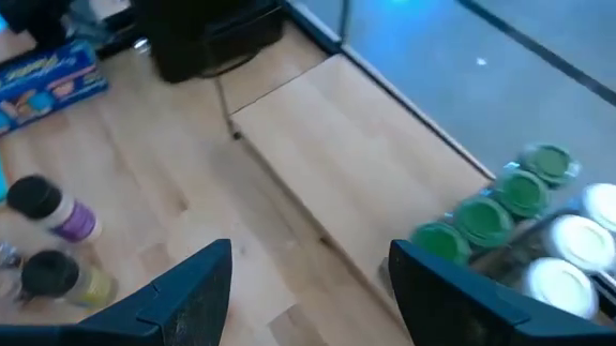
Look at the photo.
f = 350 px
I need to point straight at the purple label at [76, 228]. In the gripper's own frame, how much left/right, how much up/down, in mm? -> 248 mm left / 123 mm down.
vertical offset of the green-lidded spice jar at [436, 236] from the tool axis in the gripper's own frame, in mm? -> 71 mm down.
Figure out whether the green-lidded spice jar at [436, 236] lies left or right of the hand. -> Right.
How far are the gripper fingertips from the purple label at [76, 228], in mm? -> Roughly 383 mm.
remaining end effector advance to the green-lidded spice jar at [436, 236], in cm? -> Roughly 14.8 cm.
